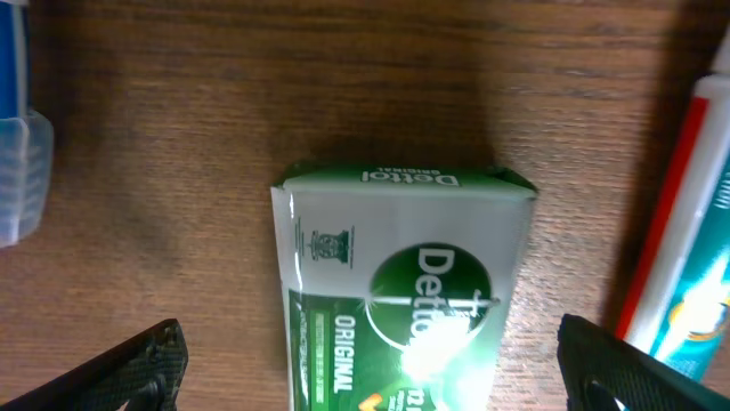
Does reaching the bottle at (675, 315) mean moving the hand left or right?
right

